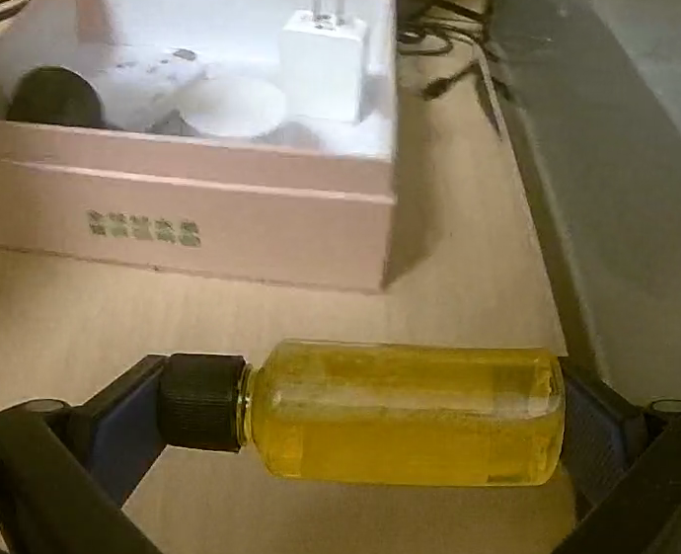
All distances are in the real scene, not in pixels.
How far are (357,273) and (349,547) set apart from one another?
0.120 metres

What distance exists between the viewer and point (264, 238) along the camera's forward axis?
11.62 inches

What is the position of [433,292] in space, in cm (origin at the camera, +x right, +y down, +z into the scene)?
(3.9, 0.7, 31.0)

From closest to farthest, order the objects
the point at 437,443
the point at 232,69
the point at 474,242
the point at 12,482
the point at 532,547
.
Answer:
the point at 12,482 → the point at 437,443 → the point at 532,547 → the point at 474,242 → the point at 232,69

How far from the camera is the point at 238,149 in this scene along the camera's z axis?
0.270 meters

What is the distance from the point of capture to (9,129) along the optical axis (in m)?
0.268

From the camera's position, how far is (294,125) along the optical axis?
1.308ft

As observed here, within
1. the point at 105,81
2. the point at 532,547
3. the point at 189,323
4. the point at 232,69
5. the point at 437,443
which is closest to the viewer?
the point at 437,443

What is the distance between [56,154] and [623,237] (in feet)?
0.700

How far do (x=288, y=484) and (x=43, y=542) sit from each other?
17.5cm

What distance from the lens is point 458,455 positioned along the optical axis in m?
0.099

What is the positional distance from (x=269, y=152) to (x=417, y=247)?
0.306 feet

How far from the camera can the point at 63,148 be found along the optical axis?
0.272 metres

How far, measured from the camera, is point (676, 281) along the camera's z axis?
20.0 centimetres

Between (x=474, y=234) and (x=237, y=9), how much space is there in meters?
0.205

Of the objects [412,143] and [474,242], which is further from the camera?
[412,143]

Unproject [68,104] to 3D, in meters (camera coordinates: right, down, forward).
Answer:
(-0.125, -0.077, 0.316)

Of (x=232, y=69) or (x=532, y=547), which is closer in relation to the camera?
(x=532, y=547)

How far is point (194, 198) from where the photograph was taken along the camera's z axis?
28.4cm

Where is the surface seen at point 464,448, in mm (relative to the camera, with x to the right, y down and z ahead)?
(17, 24, 98)

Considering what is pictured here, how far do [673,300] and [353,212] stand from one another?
130 mm

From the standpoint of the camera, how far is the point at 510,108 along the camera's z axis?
377mm

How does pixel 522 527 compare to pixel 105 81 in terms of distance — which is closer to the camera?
pixel 522 527
